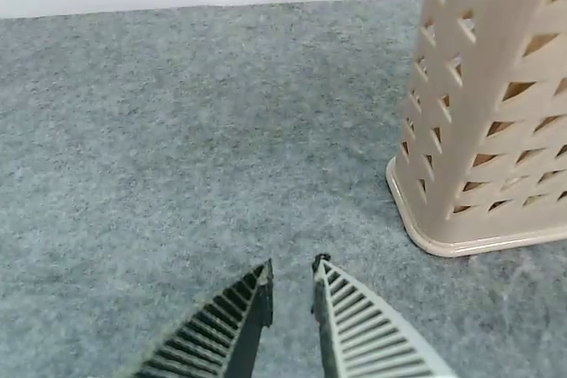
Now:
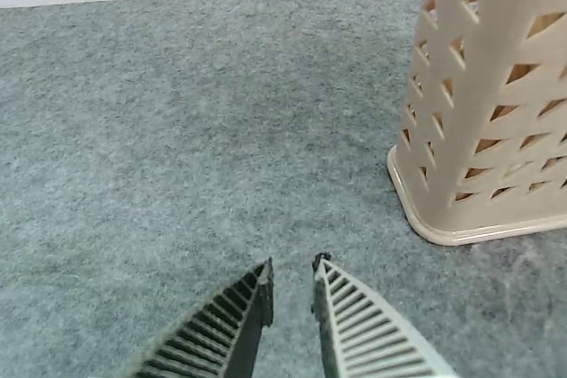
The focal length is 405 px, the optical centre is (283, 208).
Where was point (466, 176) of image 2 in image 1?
[464, 189]
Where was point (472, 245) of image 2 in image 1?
[470, 256]
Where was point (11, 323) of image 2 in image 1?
[13, 333]
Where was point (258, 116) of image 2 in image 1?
[259, 127]
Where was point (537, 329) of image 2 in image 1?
[535, 341]
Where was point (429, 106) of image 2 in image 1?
[428, 120]
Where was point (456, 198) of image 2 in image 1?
[454, 210]
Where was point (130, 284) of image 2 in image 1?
[132, 294]
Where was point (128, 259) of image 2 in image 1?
[130, 269]
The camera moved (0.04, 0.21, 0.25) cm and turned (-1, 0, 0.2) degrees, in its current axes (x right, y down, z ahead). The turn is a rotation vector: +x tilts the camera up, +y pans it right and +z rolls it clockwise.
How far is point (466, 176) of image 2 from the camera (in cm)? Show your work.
Match in image 1: (464, 189)
Lens distortion: small
Without the rotation = (464, 189) rotated by (1, 0, -0.2) degrees = (464, 181)
Shift in y = 181 - 176 = 5 px, too small to triangulate
Depth ~ 16.6 cm
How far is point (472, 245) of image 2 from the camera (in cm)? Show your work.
Match in image 1: (470, 256)
Lens distortion: small
Without the rotation = (470, 256) rotated by (1, 0, -0.2) degrees = (470, 248)
Shift in y = 248 - 245 = 3 px, too small to triangulate
Depth ~ 19.8 cm
